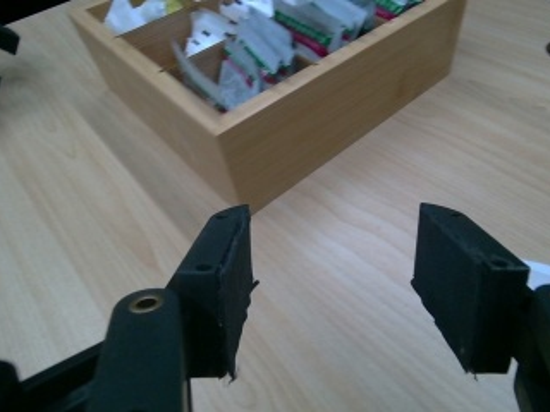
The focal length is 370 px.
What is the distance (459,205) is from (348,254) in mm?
83

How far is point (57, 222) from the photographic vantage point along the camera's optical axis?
27.6 centimetres

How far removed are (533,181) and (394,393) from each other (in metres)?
0.171

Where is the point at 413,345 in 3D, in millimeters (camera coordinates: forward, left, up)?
(187, -71, -72)

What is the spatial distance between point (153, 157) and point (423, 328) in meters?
0.232

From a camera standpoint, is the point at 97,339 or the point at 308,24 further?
the point at 308,24

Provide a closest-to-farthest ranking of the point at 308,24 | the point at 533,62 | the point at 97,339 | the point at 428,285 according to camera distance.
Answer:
the point at 428,285 < the point at 97,339 < the point at 308,24 < the point at 533,62

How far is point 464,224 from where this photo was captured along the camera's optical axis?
83 mm

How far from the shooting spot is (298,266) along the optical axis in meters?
0.225

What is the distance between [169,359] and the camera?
5.4 centimetres

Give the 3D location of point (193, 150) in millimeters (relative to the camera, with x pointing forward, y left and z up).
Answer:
(253, 54, 37)

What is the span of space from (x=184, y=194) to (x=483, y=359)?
232 millimetres

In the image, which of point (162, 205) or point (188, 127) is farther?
point (162, 205)

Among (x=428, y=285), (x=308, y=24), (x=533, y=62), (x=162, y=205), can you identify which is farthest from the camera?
(x=533, y=62)

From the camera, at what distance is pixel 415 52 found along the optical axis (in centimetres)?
26.9

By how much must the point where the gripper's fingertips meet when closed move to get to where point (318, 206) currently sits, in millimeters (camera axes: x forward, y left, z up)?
(140, -12, 6)

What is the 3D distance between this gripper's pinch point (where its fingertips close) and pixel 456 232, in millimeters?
39

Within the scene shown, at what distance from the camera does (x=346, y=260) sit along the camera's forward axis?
0.223 meters

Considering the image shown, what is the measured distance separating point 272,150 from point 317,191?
0.049 m

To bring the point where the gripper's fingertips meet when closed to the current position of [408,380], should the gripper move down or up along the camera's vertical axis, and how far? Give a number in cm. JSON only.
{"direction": "down", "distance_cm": 7.9}

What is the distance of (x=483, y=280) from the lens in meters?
0.066

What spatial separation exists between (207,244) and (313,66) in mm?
174

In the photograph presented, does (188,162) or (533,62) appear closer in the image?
(188,162)

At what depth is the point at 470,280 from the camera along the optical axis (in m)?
0.071

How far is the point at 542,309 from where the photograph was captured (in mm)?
60

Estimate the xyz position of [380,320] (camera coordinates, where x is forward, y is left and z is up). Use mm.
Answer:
(198, -57, -62)

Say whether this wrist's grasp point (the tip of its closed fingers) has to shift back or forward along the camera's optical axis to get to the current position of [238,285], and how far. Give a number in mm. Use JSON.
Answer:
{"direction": "back", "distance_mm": 29}
